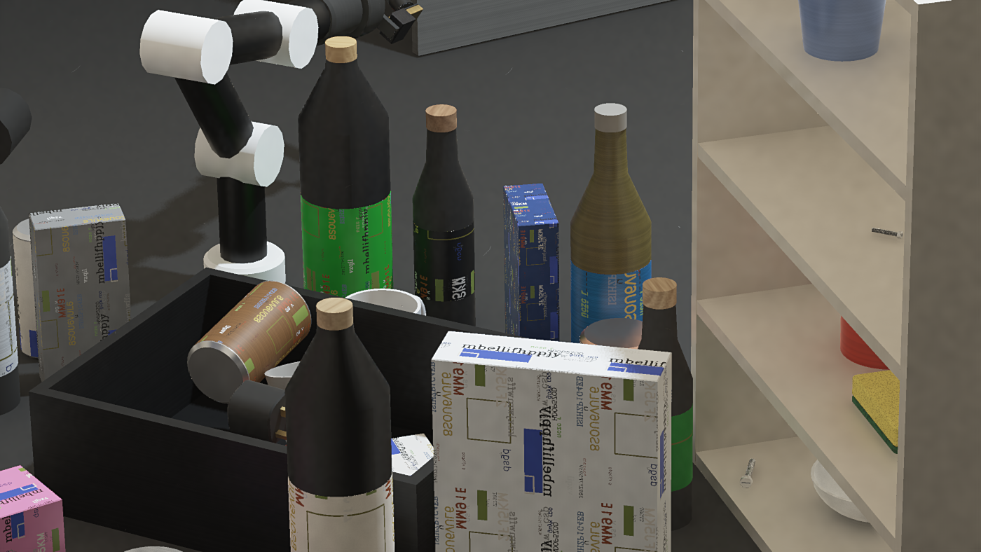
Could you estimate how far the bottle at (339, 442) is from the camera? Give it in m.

3.38 m

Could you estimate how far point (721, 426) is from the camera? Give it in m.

3.77 m

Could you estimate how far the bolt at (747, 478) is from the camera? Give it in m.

3.70 m

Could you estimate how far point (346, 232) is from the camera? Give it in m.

3.95 m

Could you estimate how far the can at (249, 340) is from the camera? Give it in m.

3.72 m

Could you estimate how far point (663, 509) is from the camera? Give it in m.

3.37 m

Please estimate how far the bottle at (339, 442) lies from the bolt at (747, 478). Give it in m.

0.48 m

